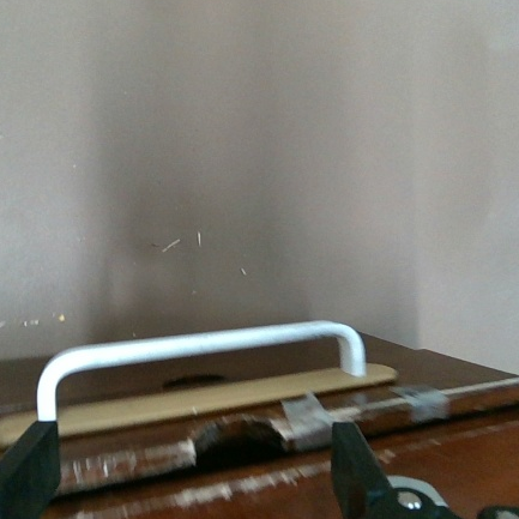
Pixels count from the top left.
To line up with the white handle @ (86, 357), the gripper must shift left.
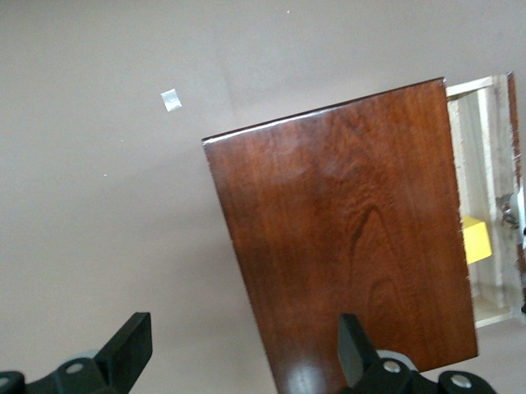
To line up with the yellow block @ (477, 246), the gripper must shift right.
